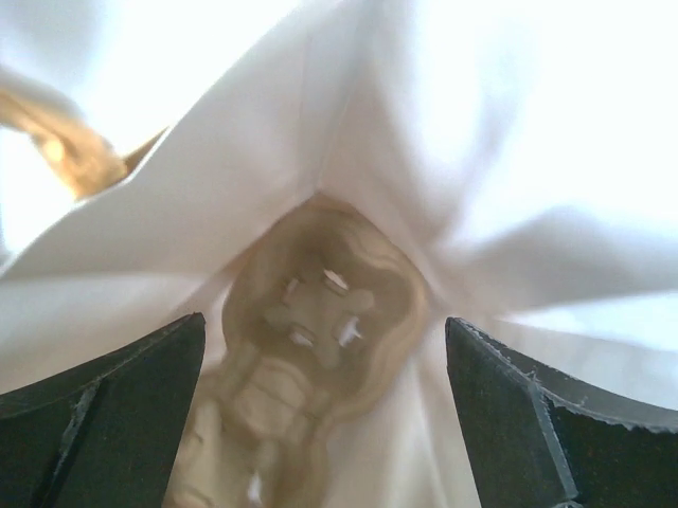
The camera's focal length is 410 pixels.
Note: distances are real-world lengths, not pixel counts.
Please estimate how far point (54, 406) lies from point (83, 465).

1.6 centimeters

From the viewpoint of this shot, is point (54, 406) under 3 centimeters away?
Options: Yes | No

No

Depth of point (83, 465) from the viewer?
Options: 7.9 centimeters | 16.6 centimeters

7.9 centimeters

